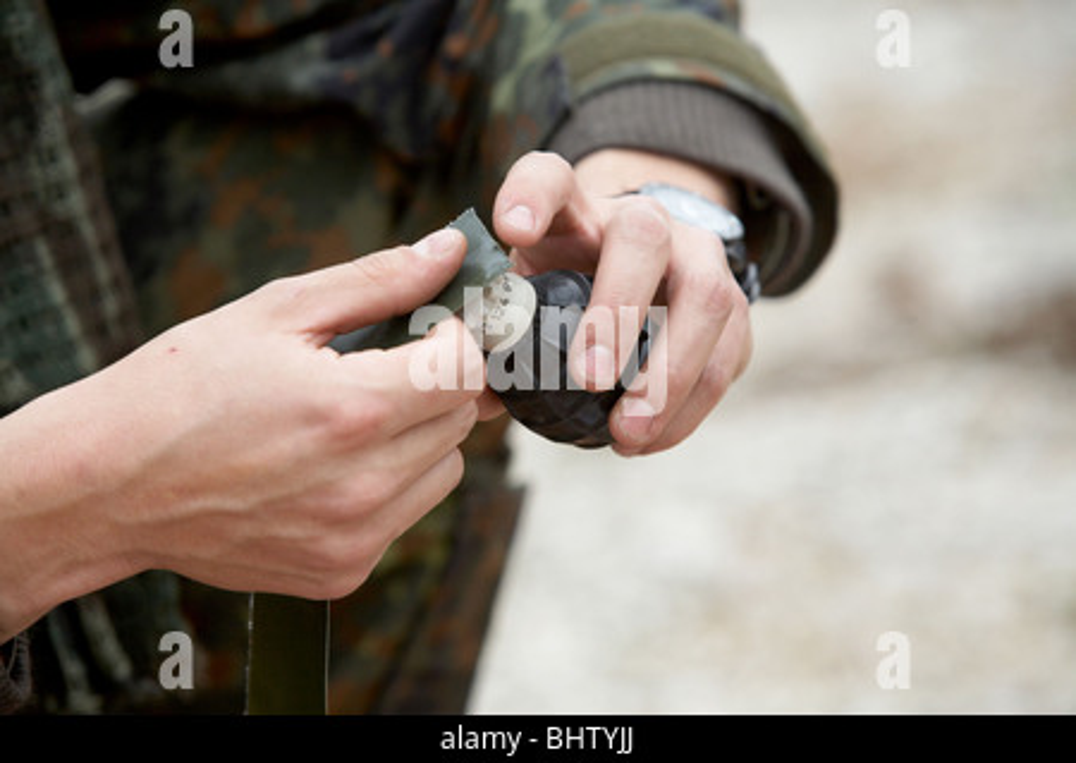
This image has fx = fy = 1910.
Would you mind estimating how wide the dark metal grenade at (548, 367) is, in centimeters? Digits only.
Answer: 5.6
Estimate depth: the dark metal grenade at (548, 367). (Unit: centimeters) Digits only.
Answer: 64.6
